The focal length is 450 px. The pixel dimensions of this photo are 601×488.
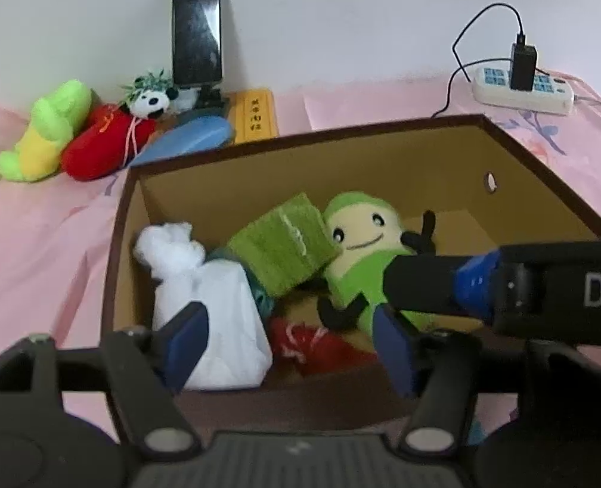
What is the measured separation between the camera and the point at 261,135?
53.7 cm

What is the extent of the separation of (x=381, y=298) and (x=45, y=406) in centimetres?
24.0

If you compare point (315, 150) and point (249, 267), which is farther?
point (315, 150)

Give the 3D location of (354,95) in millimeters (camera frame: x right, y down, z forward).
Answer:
(81, -223, 639)

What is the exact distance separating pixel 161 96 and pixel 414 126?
0.35 meters

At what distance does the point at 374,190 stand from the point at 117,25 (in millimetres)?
458

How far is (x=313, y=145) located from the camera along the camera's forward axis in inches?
13.75

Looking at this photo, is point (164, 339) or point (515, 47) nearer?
point (164, 339)

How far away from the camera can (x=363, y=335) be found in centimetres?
29.1

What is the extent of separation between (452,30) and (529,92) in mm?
159

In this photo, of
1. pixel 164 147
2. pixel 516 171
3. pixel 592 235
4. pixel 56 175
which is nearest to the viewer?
pixel 592 235

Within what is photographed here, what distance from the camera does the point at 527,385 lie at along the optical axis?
7.8 centimetres

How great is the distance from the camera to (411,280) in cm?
13.1

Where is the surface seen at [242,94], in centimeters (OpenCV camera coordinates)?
(-8.7, -22.4, 64.0)

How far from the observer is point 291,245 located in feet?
1.00

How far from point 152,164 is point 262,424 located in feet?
0.69

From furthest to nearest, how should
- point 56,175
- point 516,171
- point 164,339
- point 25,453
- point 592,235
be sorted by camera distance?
point 56,175 > point 516,171 > point 592,235 > point 164,339 > point 25,453

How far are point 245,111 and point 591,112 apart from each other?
538 millimetres

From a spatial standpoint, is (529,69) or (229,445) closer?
(229,445)

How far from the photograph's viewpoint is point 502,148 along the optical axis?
0.34 meters

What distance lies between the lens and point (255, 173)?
1.154 ft

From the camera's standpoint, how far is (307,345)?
284 millimetres

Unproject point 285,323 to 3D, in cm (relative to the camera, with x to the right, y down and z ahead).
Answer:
(-1.0, 5.4, 30.0)
